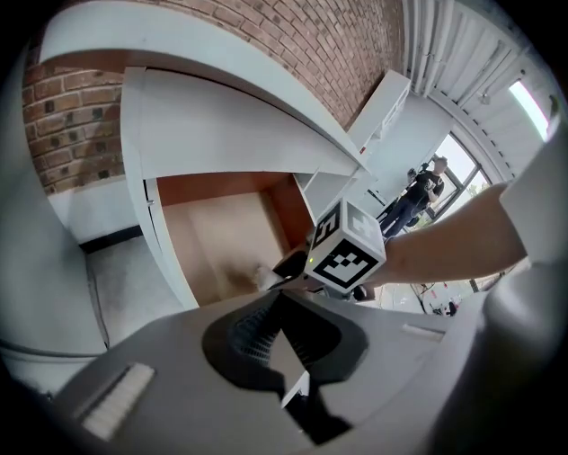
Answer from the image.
- Checking: how far is the spot at pixel x=268, y=236 from my camera right now?
- ~0.335 m.
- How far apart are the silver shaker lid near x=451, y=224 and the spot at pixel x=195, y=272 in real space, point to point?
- There isn't a silver shaker lid in this view.
- What distance is the spot at pixel x=233, y=241 from the camera at?
- ~0.264 m.
